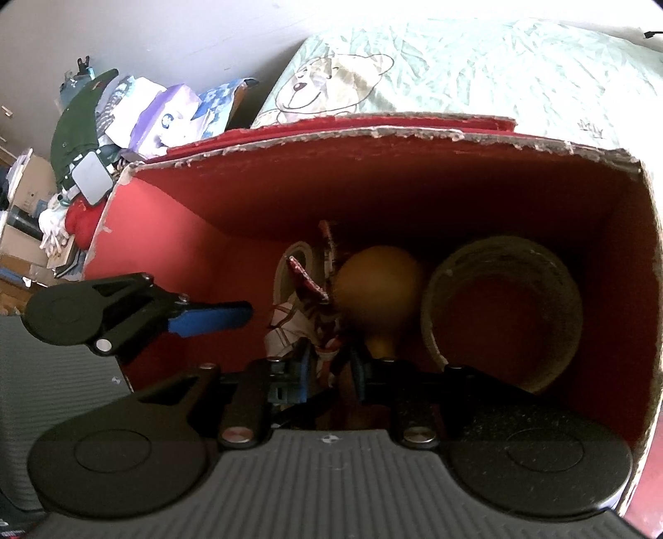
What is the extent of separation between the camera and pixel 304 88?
314mm

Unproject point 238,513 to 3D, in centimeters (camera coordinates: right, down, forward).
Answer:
(-1.4, 3.7, 3.5)

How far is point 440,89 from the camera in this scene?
244mm

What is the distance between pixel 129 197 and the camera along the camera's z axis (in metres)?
0.143

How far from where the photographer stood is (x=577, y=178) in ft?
0.246

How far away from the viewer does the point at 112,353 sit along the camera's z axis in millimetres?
91

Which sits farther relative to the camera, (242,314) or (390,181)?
(242,314)

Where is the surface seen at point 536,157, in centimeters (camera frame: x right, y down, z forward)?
(6.5, -3.6, 7.6)

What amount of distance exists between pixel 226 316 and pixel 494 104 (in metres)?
0.275

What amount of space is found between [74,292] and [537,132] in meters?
0.326

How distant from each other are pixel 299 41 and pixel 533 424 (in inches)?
20.53

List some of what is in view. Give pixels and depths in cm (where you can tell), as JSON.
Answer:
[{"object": "patterned fabric bow", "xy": [289, 327], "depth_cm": 15.2}, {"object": "orange bulb", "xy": [381, 282]}, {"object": "beige strap", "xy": [282, 267]}, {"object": "grey ribbed mat", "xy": [49, 373]}, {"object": "tape roll", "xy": [431, 314]}, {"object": "red cardboard box", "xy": [414, 132], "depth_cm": 8.8}]

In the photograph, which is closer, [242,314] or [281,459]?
[281,459]

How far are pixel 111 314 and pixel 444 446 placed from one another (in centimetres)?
13.0

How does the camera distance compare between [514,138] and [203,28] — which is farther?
[203,28]

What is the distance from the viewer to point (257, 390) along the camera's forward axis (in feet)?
0.242

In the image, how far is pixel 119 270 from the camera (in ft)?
0.485

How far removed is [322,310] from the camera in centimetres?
15.2
